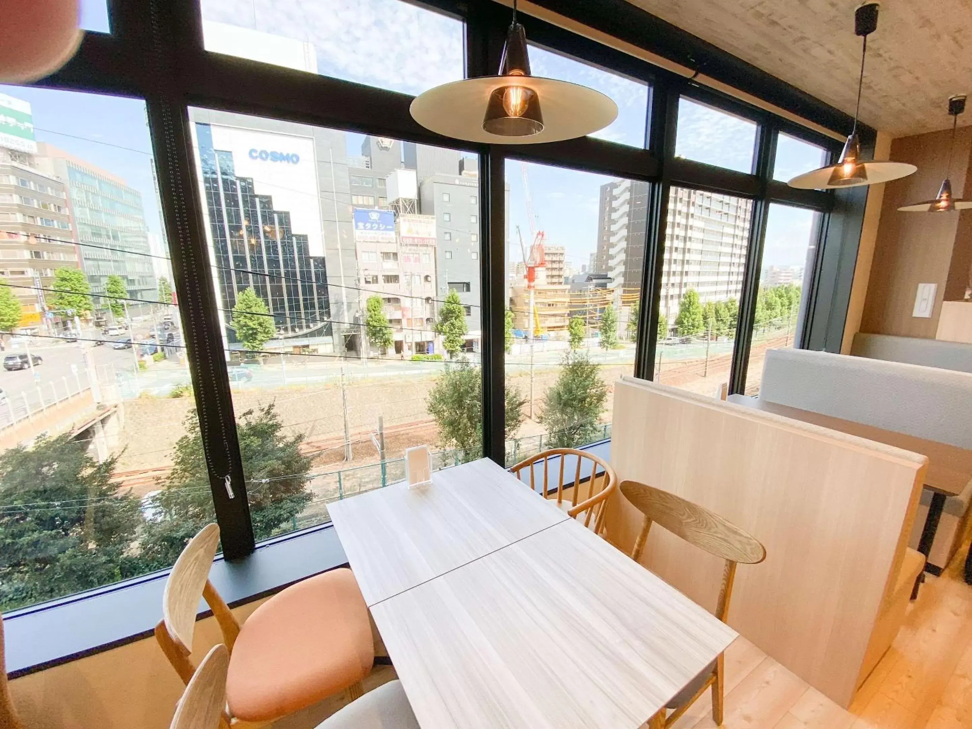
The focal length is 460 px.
Find the distance between the pendant lamp cord located at (859, 85) and the camera. Give it in cm.
=> Around 224 centimetres.
What's the 3D distance the surface at (132, 155) to the pendant lamp cord located at (859, 85)? Give it in cm.
=> Around 307 centimetres.
Which one is less deep in the scene, the wooden partition panel located at (785, 508) or the chair seat cushion located at (300, 648)?
=> The chair seat cushion.
I need to know which is nearer the camera, the surface at (132, 155) or the surface at (447, 218).
=> The surface at (132, 155).
Which of the surface at (38, 392) or the surface at (426, 416) is the shorter distance from the camera?
=> The surface at (38, 392).
